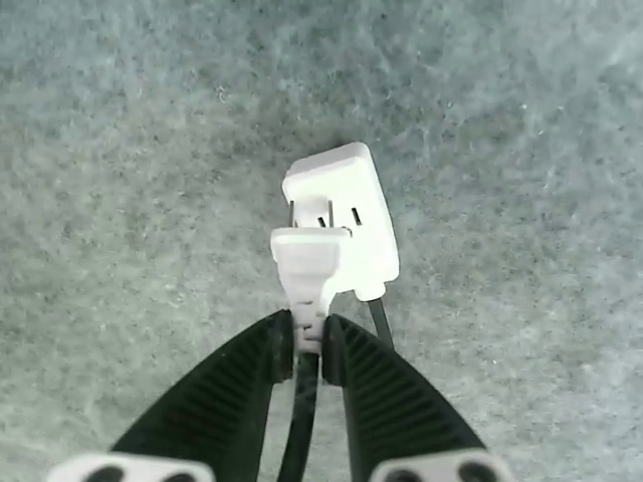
Prompt: Of the spot at pixel x=218, y=32 and the spot at pixel x=202, y=252, which has the smaller depth?
Response: The spot at pixel x=218, y=32

Prompt: Can you tell me which is farther away, the spot at pixel x=157, y=417 or the spot at pixel x=483, y=144?
Response: The spot at pixel x=483, y=144

Prompt: is the spot at pixel x=135, y=28 closer than 100 millimetres to the camera
Yes or no?
Response: No

Prompt: Camera-to-spot at pixel x=228, y=16 range in mm? No need to be exact. Write numbers in words.
Response: One hundred forty-nine millimetres

Prompt: What's the depth to the spot at pixel x=200, y=78 in mm? No need to be exact. Write numbers in words.
Response: One hundred fifty-eight millimetres

